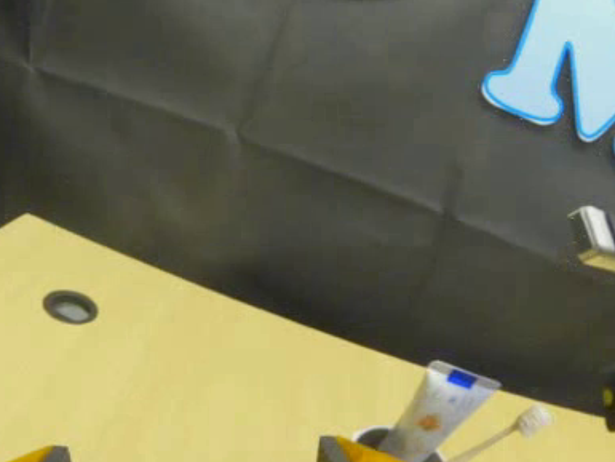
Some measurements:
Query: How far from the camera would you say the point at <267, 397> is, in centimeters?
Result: about 51.2 centimeters
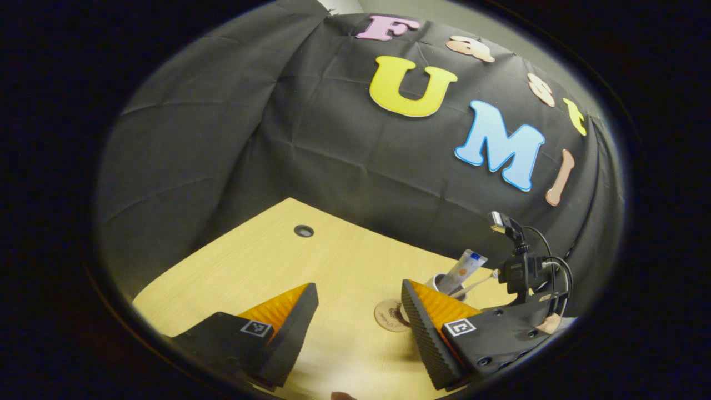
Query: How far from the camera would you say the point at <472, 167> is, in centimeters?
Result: about 60.6 centimeters
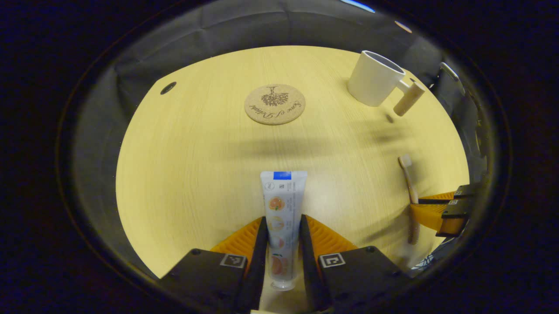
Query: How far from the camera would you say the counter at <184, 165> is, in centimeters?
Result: about 17.5 centimeters
